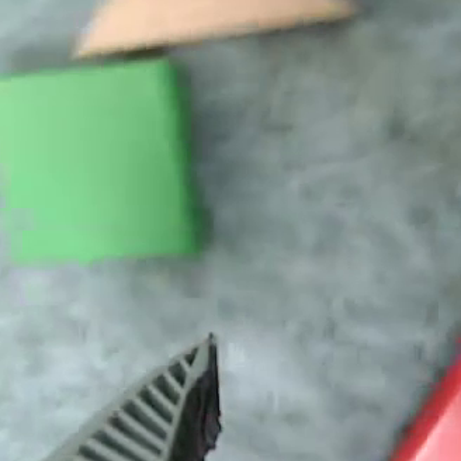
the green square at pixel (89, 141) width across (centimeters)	3.5
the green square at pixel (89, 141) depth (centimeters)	11.2
